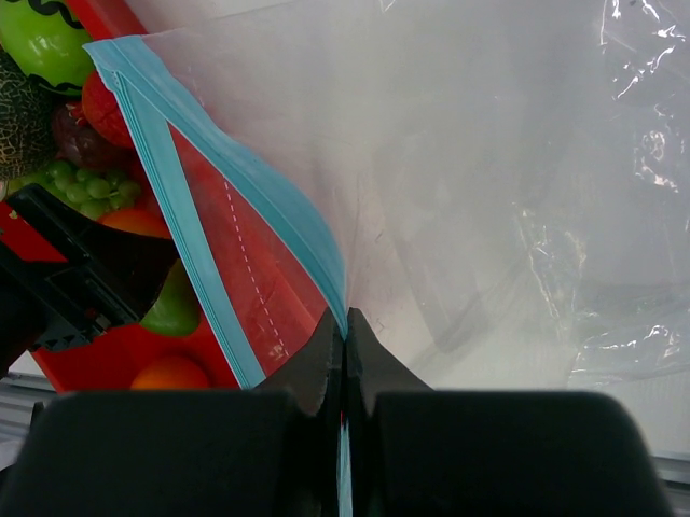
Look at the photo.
Prompt: How far is the spot at 526,239 from me, looking through this camera (cm)? A rough figure will do.
Response: About 28 cm

Prompt: camera to the spot at 30,332 longer than camera to the spot at 315,73? Yes or no?
Response: No

Prompt: Of the two, the spot at 630,402 and the spot at 151,366, which is closest to the camera?
Response: The spot at 630,402

Prompt: depth from camera for the spot at 372,256
[cm] A rough figure will do.
Response: About 33 cm

Prompt: What's the length of the vector from the spot at 573,365 to the spot at 151,366 (cm)? A rough figure will do.
Response: About 36 cm

Prompt: What's the camera's distance to the spot at 573,365 (cm)? A rough figure will do.
Response: About 29 cm

Prompt: Please compute the straight-line distance between the spot at 372,256 and the spot at 30,332. [cm] A rough figure will do.
Response: About 23 cm

